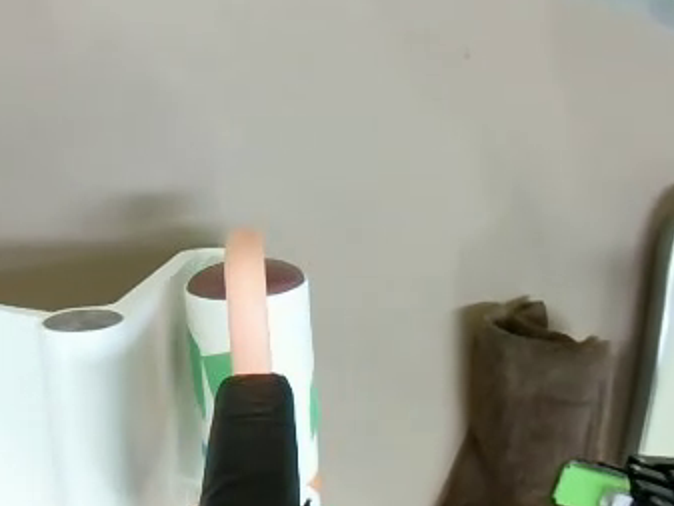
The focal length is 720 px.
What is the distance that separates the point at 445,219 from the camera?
1.176ft

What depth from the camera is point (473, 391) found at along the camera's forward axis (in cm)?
38.4

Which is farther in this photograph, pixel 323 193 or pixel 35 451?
pixel 323 193

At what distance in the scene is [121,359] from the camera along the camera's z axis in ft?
0.60

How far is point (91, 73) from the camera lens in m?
0.26

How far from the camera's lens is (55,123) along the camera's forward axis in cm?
25.2

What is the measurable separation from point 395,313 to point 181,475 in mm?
155

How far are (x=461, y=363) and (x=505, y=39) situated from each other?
6.79 inches

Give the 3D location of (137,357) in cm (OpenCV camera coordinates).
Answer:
(-5.5, 2.8, 19.1)

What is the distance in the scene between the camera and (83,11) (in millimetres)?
251

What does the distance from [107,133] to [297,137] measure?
0.270 ft

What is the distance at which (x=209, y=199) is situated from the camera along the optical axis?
291 mm

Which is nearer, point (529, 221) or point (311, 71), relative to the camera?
point (311, 71)

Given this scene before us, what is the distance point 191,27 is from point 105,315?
0.447ft

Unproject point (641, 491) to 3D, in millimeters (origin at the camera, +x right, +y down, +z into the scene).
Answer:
(157, 112, 330)

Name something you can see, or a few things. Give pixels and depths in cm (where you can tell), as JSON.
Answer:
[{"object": "roller", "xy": [257, 343]}, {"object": "stand", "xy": [9, 449], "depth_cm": 21.5}]

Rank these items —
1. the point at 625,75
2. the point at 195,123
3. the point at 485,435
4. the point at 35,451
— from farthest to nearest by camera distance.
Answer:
the point at 625,75
the point at 485,435
the point at 195,123
the point at 35,451

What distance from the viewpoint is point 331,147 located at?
317mm
